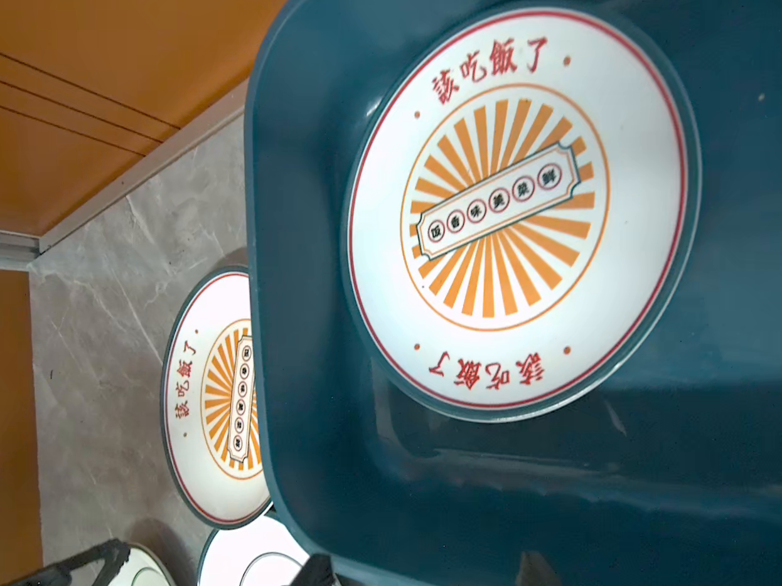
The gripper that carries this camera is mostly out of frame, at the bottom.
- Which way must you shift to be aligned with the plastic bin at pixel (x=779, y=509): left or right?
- Right
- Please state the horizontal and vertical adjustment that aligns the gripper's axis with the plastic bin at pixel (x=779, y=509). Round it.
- Right: 0.13 m / down: 0.03 m
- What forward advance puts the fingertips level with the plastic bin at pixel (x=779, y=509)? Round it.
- 0.05 m
